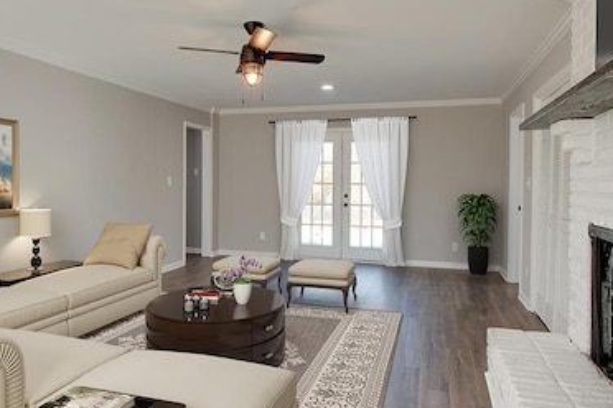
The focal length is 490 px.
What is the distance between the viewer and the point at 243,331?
10.0 feet

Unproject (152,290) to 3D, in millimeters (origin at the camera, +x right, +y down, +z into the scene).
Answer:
(-1491, 827, 4585)

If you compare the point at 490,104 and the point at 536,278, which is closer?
the point at 536,278

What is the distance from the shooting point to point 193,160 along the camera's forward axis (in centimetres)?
836

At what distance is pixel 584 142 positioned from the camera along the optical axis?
8.84 feet

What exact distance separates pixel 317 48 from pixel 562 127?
7.25ft

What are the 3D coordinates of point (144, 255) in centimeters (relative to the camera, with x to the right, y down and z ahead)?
(-158, 50, 460)

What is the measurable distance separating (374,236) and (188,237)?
126 inches

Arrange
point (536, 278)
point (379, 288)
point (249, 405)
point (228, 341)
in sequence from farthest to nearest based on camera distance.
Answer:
point (379, 288), point (536, 278), point (228, 341), point (249, 405)

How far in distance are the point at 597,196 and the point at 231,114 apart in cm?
623

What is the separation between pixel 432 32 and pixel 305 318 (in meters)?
2.70

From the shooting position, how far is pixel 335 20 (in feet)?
11.9

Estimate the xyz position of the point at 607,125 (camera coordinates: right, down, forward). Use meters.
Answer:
(1.40, -0.37, 2.43)

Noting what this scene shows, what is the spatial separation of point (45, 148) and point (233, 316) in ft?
9.07

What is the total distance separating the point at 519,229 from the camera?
5985 millimetres

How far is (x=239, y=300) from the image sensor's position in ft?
11.1

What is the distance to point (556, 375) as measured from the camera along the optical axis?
2371mm

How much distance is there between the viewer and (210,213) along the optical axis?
26.2 ft

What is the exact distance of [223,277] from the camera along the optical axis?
3.78 meters

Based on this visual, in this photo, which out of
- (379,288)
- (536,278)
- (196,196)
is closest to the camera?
(536,278)

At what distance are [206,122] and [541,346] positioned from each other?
242 inches

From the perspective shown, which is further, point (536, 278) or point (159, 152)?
point (159, 152)
